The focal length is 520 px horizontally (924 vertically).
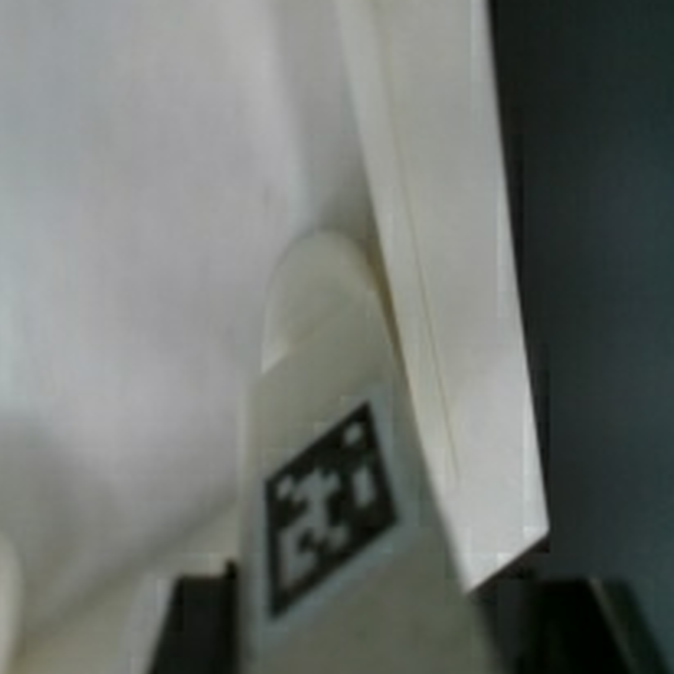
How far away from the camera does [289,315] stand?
0.122 meters

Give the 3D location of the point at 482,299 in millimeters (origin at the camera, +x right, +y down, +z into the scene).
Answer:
(33, -5, 117)

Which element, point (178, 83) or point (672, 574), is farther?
point (672, 574)

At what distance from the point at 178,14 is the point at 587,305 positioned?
121 millimetres

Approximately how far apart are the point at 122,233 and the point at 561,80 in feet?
0.376

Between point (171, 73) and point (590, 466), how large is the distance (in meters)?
0.143

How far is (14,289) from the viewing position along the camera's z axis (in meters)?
0.131

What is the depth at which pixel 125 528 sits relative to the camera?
152 mm

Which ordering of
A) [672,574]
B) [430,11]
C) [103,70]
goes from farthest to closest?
[672,574] → [103,70] → [430,11]

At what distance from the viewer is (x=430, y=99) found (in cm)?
10.5

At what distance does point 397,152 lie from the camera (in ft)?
0.350

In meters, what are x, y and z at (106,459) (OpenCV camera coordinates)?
(-0.064, 0.019, 0.146)

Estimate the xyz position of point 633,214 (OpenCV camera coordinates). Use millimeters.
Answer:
(85, -20, 147)

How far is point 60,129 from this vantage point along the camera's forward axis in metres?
0.123

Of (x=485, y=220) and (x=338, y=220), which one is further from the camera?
(x=338, y=220)

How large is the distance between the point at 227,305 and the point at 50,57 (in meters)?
0.051

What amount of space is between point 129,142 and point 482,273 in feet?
0.279

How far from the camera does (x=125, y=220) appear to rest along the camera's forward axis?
5.11 inches

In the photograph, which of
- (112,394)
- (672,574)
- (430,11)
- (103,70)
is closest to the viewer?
(430,11)

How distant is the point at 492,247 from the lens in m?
0.114

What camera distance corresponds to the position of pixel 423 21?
0.101 metres

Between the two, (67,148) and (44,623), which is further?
(44,623)
